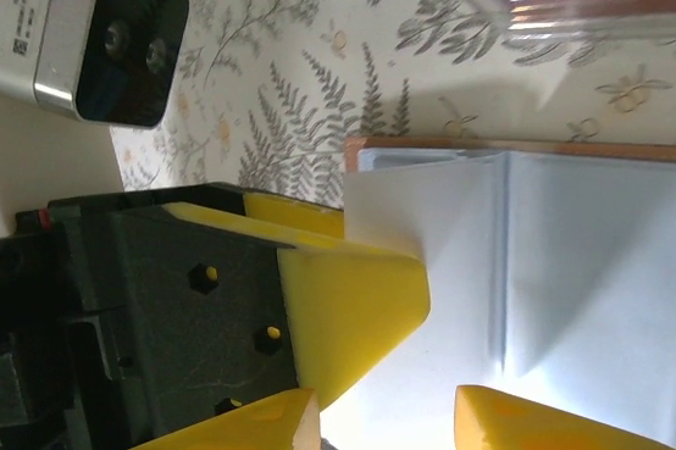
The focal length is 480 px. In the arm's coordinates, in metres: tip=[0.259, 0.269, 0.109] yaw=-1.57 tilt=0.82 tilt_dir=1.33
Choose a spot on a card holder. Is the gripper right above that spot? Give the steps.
Card holder: pixel (599, 266)
Where the gripper would land: (578, 289)
Gap right in the image ≈ 0.006 m
Gap up in the image ≈ 0.009 m
Image right, in the arm's axes = (cos(yaw), sin(yaw)) = (cos(-1.57), sin(-1.57)) = (0.001, -1.000)
Image up, in the arm's axes = (-sin(yaw), cos(yaw)) = (1.000, 0.001)
Move = gap right · image right + gap up · image up = 0.006 · (0.001, -1.000) + 0.009 · (1.000, 0.001) = (0.009, -0.006) m
New position = tip + move = (0.259, 0.269) + (0.009, -0.006) = (0.268, 0.263) m
Distance to move = √(0.009² + (-0.006)²) = 0.011 m
Lined up (within 0.02 m)? 0.011 < 0.02, so yes
